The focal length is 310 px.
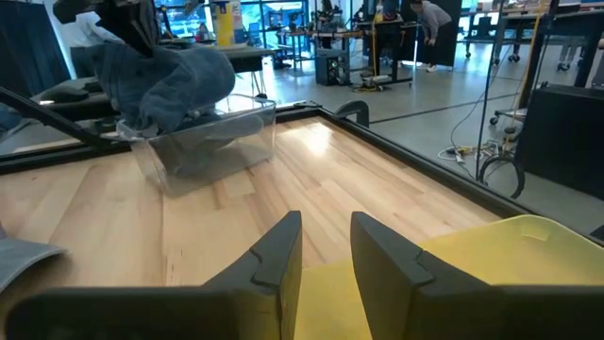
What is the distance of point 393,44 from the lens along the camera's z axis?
4321 mm

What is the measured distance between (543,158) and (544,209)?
475mm

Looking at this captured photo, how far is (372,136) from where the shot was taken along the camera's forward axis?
2.018 ft

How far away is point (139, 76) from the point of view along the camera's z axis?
461mm

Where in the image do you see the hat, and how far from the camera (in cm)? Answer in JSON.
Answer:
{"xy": [166, 80], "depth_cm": 43.3}

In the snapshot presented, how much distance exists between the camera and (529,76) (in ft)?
8.818

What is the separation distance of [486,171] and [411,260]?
8.002 feet

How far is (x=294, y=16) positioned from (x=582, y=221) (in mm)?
4636

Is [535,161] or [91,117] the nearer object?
[91,117]

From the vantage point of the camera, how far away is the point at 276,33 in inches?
201.06

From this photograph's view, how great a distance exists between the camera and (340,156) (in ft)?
1.873

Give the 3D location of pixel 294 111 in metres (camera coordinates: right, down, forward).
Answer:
(-0.013, -0.156, 0.809)

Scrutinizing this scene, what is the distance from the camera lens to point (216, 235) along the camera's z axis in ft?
1.244

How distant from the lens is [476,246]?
0.838 feet

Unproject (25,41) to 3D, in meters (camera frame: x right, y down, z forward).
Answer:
(-3.370, -1.592, 3.729)

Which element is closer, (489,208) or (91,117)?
(489,208)

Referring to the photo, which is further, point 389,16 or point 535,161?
point 389,16

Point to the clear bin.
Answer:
[212, 142]

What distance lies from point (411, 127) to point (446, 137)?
39.3cm
